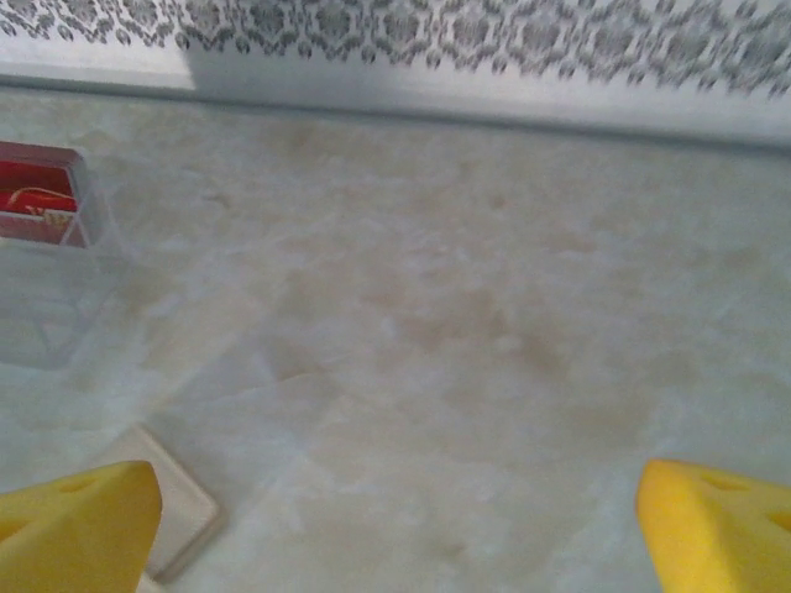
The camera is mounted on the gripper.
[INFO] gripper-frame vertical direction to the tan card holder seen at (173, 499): down
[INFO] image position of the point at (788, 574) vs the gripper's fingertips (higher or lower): lower
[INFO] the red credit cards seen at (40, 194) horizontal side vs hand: left
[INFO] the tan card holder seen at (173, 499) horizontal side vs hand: left
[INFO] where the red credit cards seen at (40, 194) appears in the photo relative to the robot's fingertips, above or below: above
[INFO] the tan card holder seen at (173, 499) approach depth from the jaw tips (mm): 110
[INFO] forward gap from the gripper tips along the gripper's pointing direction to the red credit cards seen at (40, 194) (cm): 24
